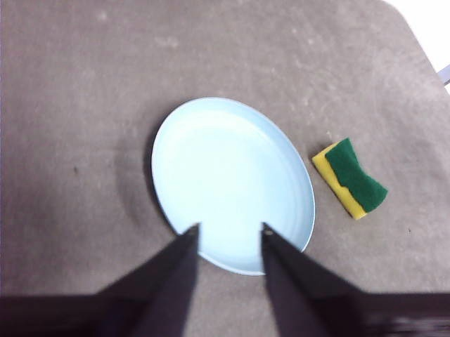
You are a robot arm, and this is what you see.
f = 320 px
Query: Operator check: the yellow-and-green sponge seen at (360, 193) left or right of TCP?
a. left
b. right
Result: b.
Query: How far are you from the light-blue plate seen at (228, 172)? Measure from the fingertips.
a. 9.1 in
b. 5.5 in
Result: a.
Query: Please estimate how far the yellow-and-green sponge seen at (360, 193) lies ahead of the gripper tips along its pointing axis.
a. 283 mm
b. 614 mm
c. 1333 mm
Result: a.
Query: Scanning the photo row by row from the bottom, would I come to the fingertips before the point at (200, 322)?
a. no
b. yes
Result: a.
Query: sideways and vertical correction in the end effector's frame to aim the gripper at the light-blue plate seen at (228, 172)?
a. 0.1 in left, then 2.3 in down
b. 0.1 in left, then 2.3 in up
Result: a.
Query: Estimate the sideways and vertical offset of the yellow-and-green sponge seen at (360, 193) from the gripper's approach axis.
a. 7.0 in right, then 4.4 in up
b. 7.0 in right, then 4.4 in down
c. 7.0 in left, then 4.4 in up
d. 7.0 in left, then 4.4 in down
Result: b.
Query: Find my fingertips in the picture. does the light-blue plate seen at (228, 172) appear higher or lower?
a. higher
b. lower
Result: a.
